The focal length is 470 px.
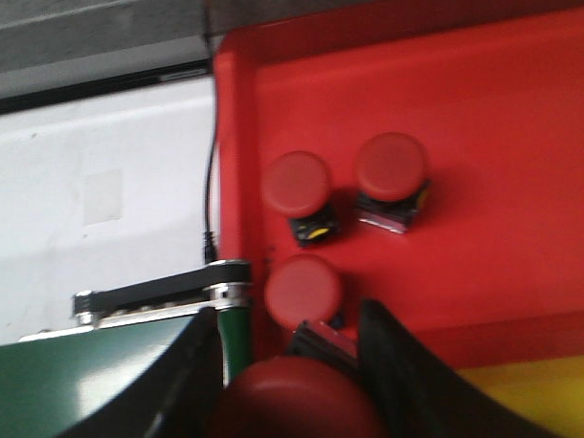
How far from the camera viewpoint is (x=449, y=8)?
1.061 ft

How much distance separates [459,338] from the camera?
26.6 cm

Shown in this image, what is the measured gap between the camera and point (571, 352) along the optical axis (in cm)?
24.7

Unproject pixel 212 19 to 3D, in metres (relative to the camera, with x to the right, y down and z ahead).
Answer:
(-0.051, -0.128, 0.303)

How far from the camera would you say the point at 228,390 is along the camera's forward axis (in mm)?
97

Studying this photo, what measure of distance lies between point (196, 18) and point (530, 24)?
234 millimetres

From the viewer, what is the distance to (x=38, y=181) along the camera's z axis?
0.371 metres

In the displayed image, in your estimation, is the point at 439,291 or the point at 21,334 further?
the point at 21,334

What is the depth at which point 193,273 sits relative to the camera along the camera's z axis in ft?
0.826

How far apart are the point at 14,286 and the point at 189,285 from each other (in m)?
0.176

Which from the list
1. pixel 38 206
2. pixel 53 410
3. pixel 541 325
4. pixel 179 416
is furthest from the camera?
pixel 38 206

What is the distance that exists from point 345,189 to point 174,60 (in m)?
0.170

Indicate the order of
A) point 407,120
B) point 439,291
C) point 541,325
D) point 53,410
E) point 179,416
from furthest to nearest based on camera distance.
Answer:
point 407,120 → point 439,291 → point 541,325 → point 53,410 → point 179,416

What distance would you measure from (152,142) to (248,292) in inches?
6.76

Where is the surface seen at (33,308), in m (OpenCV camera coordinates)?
(-0.184, 0.064, 0.338)

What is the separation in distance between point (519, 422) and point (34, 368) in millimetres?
252

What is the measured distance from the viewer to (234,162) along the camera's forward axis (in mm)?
312

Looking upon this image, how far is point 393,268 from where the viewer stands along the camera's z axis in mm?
301

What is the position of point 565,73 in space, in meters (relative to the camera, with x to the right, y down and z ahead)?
(0.186, -0.099, 0.325)

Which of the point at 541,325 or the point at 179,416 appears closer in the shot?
the point at 179,416

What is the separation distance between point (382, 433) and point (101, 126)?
0.351 m

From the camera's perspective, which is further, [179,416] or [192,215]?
[192,215]

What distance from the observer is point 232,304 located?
243 mm
